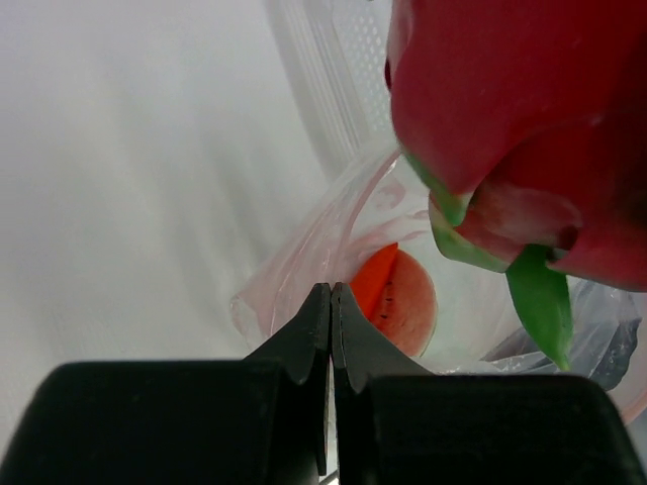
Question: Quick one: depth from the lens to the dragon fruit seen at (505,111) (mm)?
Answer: 65 mm

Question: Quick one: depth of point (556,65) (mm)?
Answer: 60 mm

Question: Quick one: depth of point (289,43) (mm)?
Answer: 400 mm

